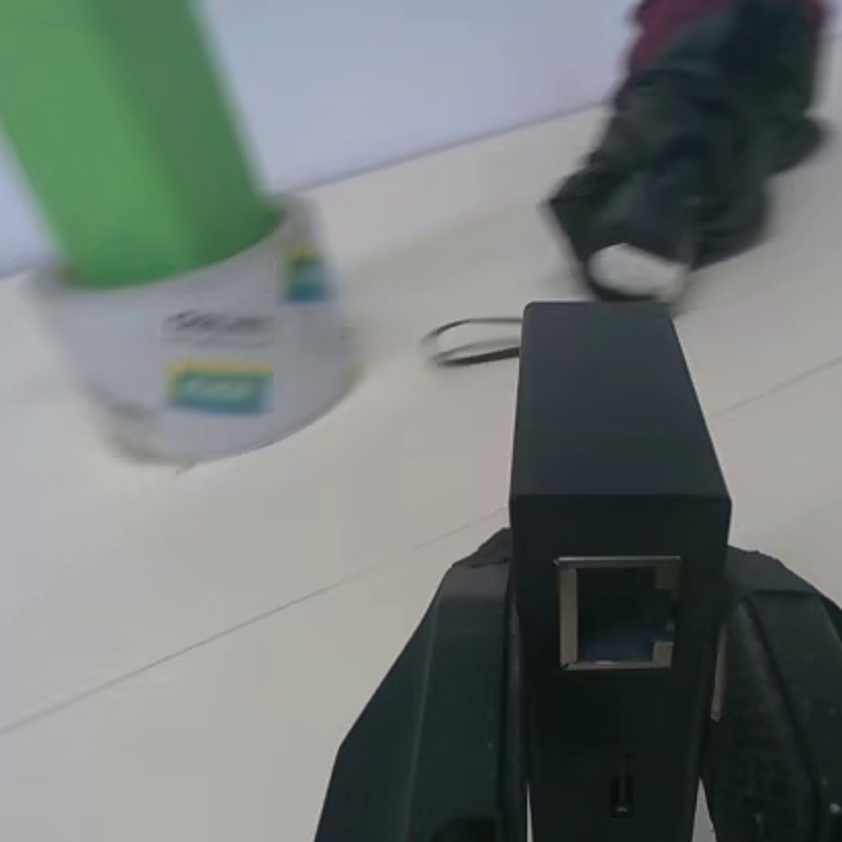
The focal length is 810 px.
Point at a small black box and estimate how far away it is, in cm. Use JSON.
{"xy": [620, 501], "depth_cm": 7.1}
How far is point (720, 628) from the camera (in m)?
0.077
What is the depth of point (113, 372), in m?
0.259
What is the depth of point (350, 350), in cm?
31.9
